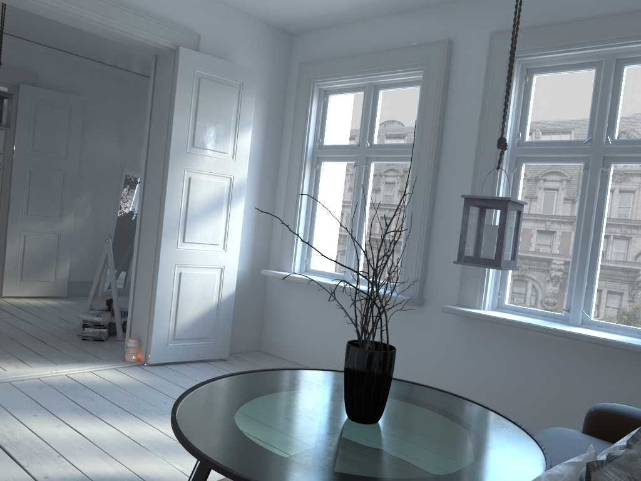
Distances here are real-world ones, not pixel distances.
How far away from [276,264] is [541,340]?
235 cm

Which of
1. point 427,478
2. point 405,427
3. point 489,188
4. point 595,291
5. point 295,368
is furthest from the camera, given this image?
point 489,188

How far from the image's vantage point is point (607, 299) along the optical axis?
319 centimetres

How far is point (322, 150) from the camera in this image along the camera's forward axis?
463cm

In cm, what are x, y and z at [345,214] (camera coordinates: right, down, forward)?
(21, -29, 450)

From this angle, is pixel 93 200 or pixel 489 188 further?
pixel 93 200

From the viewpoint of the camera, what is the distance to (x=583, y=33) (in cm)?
320

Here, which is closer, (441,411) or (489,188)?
(441,411)

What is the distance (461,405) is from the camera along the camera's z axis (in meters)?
2.29

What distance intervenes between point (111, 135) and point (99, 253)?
1.47 metres

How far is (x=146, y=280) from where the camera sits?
4184 millimetres

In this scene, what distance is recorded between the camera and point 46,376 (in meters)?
3.62

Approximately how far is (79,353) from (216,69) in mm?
2410

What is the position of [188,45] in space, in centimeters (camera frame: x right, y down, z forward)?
(-97, -151, 409)

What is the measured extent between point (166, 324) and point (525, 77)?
302 cm

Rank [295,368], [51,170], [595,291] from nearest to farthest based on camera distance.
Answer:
[295,368] < [595,291] < [51,170]

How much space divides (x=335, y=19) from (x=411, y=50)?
792mm

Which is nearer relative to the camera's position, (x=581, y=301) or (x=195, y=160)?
(x=581, y=301)

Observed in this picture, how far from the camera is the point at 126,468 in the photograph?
8.19 feet

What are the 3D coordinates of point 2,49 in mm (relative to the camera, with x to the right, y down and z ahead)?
(-3378, -2142, 5901)

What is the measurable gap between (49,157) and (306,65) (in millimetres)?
3378

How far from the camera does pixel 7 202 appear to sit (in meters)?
6.12

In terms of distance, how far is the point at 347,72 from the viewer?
436 cm
